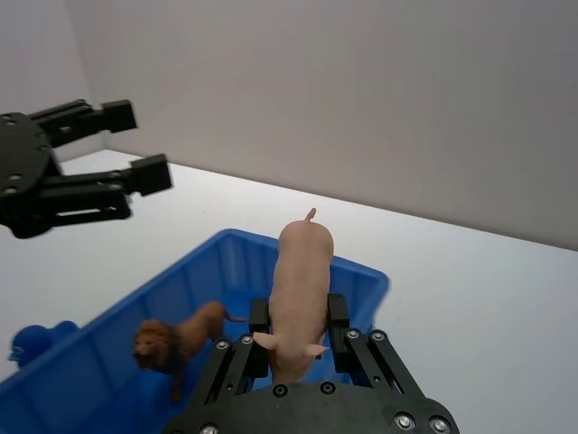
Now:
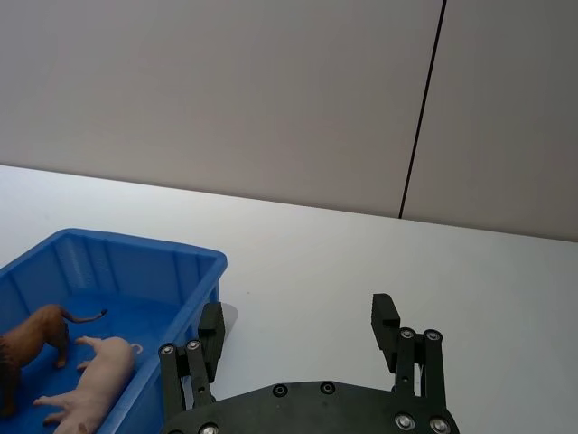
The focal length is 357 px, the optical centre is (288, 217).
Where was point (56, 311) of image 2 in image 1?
[219, 308]
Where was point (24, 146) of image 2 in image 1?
[188, 146]
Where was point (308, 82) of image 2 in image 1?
[483, 86]
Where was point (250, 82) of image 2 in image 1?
[412, 87]
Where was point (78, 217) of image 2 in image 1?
[229, 215]
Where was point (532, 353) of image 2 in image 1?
out of view
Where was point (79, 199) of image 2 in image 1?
[229, 198]
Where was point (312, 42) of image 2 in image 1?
[496, 40]
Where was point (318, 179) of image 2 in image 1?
[480, 196]
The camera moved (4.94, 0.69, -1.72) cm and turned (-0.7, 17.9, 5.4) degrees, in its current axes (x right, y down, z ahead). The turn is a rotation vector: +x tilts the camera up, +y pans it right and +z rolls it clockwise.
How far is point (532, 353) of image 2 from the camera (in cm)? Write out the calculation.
Match in image 1: out of view, so can't triangulate
Estimated depth ≈ 33.6 cm
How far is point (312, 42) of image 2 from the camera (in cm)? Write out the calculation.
Match in image 1: (496, 40)
Lens distortion: small
With the camera's turn undone = (496, 40) rotated by (0.7, -17.9, -5.4) degrees = (352, 42)
Shift in x = 352 − 312 = 40 px
Pixels from centre = 352 − 288 = 64 px
Depth = (focal length × move right − pixels from centre × move ahead) / shift = (357 × 4.94 − 64 × (-1.72)) / 40 = (1763.58 − (-110.08)) / 40 = 1873.66 / 40 = 46.8 cm
